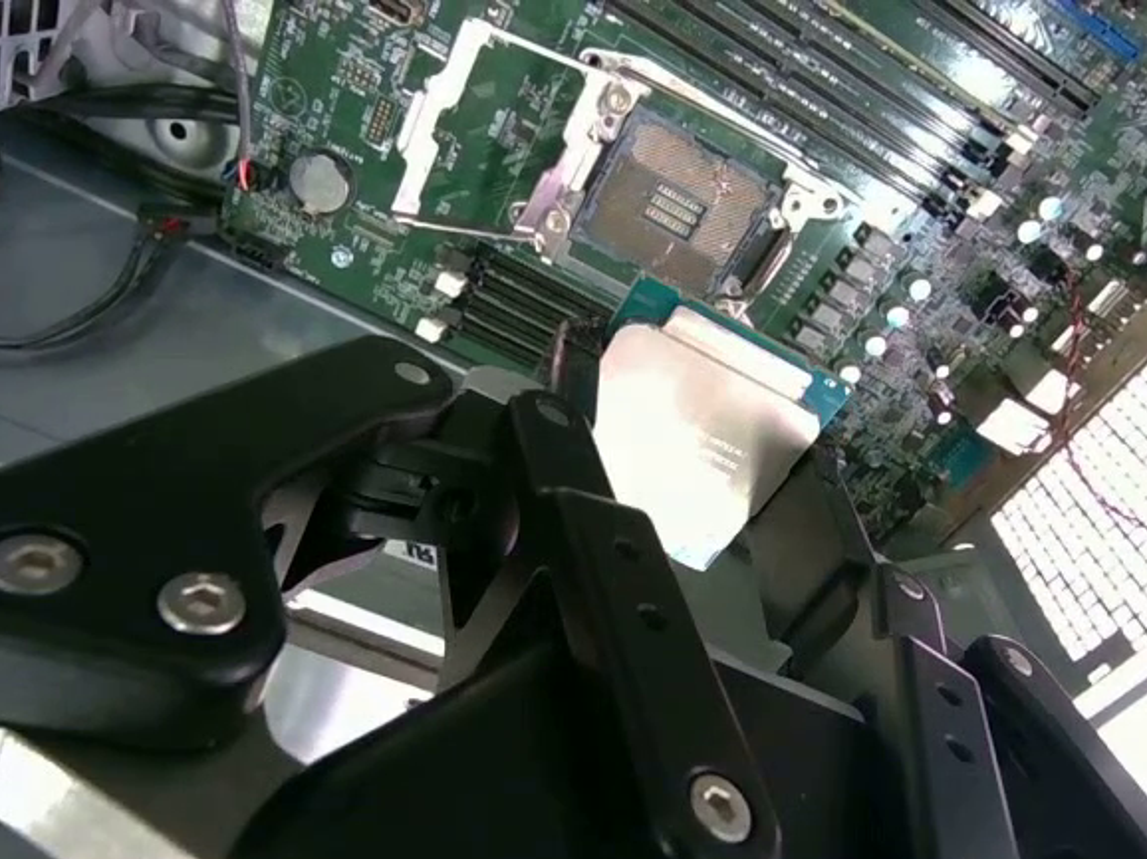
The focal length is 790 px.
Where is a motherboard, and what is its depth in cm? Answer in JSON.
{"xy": [890, 183], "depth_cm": 27.0}
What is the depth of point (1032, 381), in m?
0.289
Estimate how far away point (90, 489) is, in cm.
6.7
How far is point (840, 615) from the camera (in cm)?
12.1
